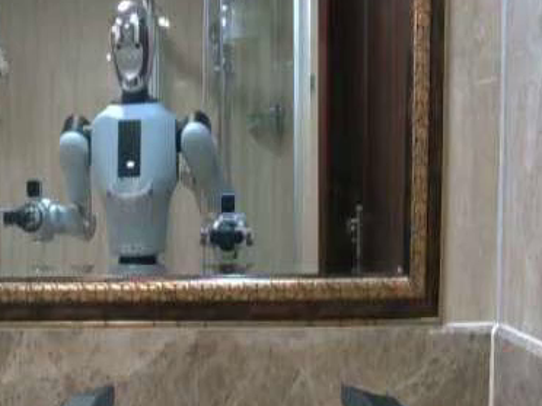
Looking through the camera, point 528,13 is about 25.5 in away.
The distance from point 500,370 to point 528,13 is 13.5 in.
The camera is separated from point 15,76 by 102.3 in.
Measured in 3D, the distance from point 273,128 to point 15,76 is 59.3 in.
